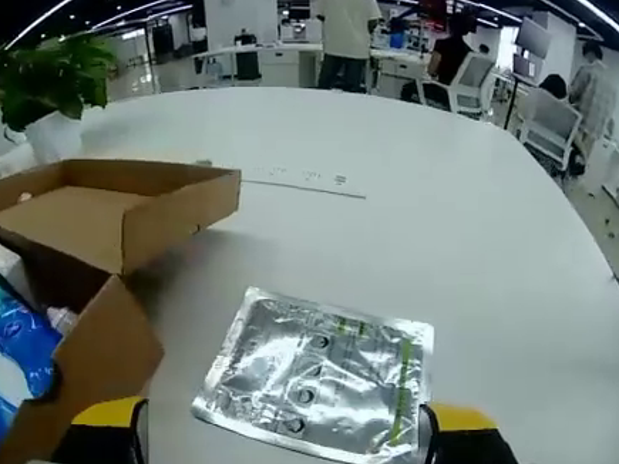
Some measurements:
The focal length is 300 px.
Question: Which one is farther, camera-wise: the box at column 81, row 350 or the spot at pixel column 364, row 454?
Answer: The spot at pixel column 364, row 454.

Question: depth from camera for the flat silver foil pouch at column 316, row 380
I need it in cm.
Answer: 19.1 centimetres.

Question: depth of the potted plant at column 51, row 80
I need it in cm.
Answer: 39.2 centimetres.

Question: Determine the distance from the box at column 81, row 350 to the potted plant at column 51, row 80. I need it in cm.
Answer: 63.3 centimetres.

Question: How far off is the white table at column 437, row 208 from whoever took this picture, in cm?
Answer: 36.8 centimetres.

